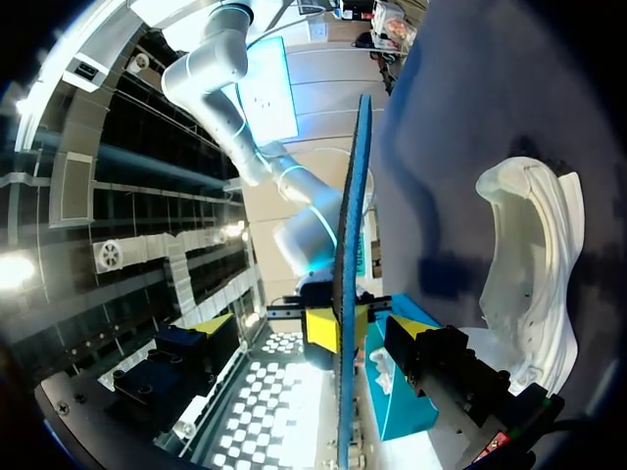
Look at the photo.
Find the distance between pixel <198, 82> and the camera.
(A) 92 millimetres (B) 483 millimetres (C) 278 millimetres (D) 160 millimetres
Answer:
(C)
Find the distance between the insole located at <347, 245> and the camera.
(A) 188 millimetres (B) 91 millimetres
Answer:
(B)
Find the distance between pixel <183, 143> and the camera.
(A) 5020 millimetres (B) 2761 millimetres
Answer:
(A)
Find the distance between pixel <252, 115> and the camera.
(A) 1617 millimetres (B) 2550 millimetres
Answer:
(A)
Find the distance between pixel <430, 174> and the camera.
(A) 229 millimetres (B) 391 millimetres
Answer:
(B)
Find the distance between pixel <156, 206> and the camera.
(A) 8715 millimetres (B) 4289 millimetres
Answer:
(B)
